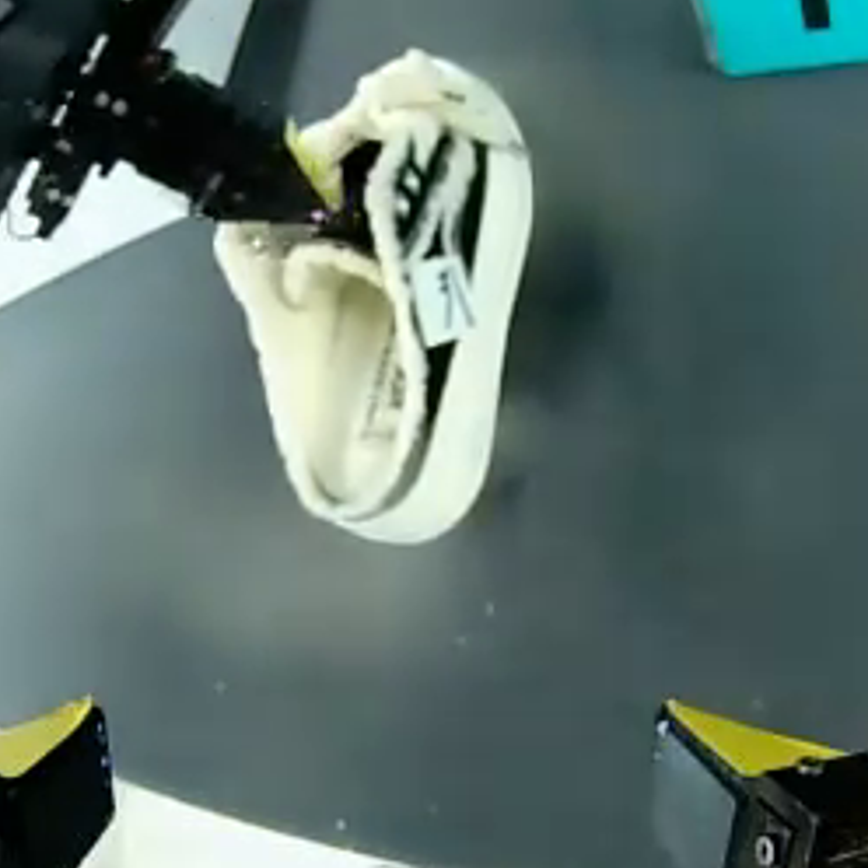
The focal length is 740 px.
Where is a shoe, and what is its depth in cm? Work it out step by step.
Pixel: (376, 337)
Opposite edges: (220, 266), (510, 317)
Size in the image = sqrt((510 - 220)^2 + (317 - 266)^2) = 294 px
Physical size: about 12.9 cm
Distance from the camera = focal length * physical size / size in the image = 740 * 12.9 / 294 = 32.5 cm
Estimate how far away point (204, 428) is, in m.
0.422
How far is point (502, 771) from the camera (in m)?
0.271
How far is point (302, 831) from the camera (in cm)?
30.7
